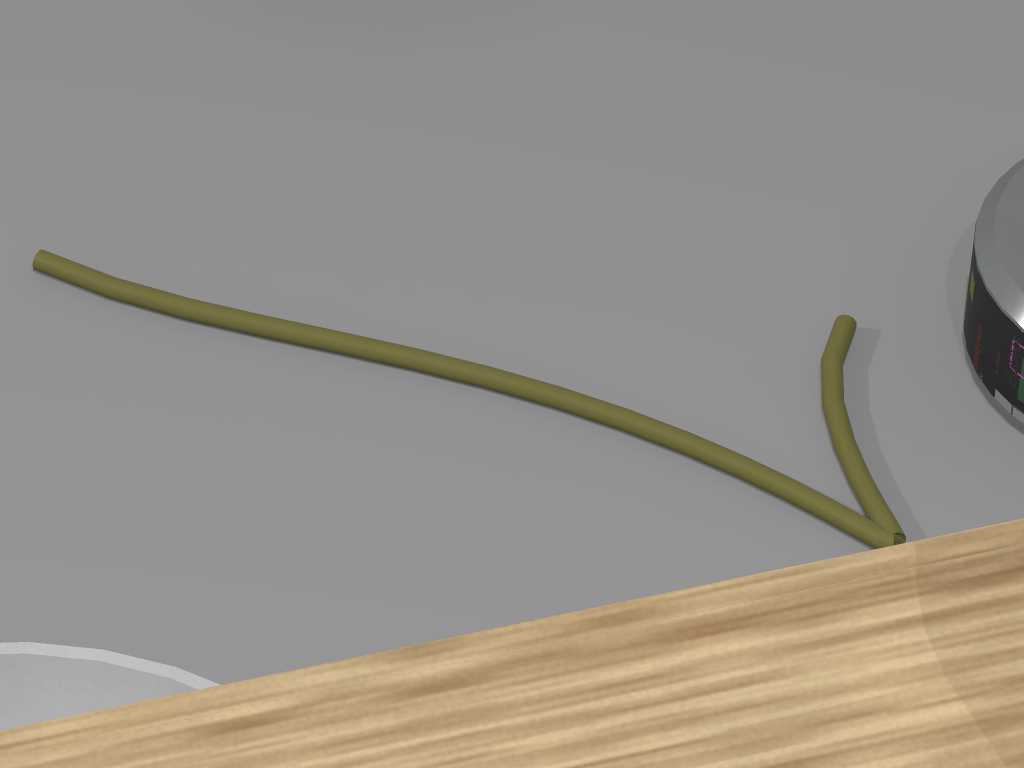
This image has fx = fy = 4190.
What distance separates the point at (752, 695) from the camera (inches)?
approx. 18.8 inches
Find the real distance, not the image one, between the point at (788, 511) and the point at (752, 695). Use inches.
approx. 17.1 inches
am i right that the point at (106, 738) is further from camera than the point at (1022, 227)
no
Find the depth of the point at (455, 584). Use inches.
approx. 35.2 inches
